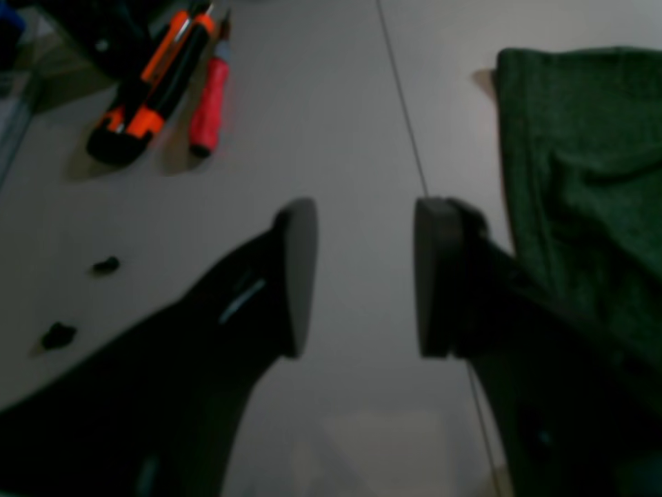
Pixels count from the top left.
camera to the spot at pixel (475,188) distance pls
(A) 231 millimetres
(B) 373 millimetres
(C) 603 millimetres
A
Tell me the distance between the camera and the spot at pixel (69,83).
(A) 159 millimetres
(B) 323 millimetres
B
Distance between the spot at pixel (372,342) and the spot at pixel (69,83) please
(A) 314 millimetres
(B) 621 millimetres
A
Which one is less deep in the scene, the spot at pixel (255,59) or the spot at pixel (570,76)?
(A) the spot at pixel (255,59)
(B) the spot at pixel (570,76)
B
